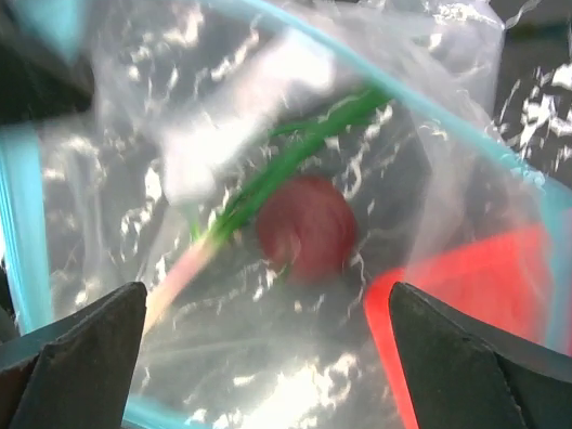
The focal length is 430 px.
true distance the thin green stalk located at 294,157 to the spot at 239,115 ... 0.06 metres.
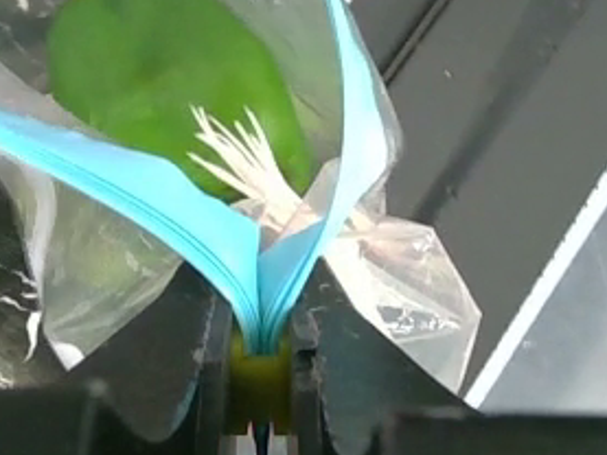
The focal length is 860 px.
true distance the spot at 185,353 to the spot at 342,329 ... 0.02 metres.
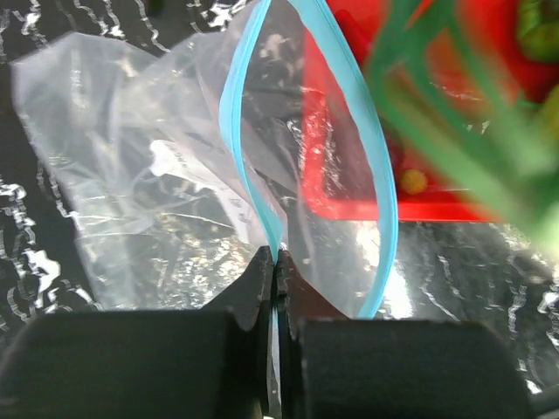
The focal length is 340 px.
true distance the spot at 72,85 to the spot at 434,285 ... 0.38 metres.
